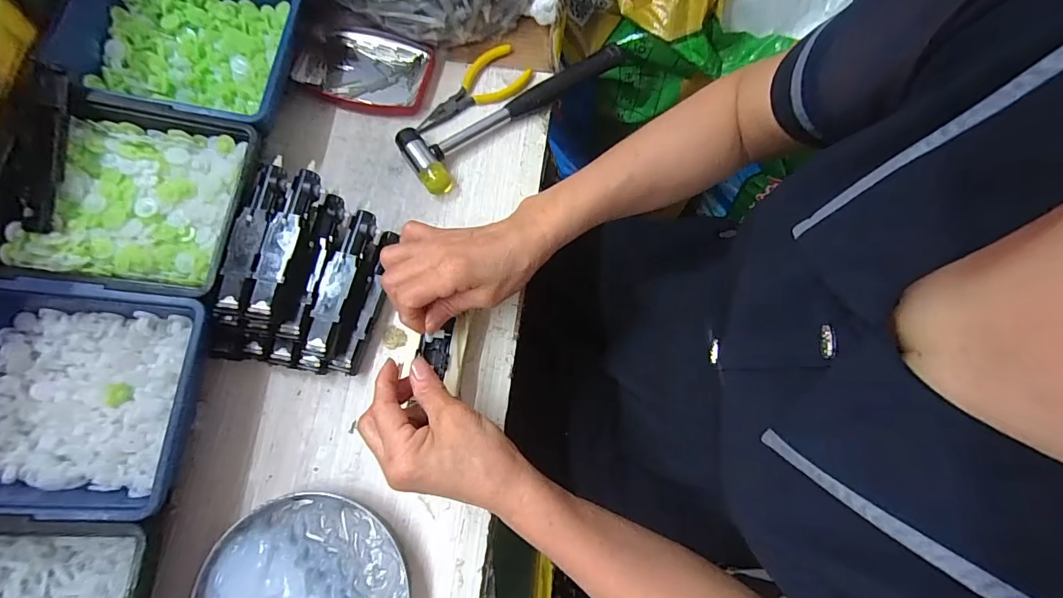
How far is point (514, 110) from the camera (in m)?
0.410
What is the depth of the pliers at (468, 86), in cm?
42.5
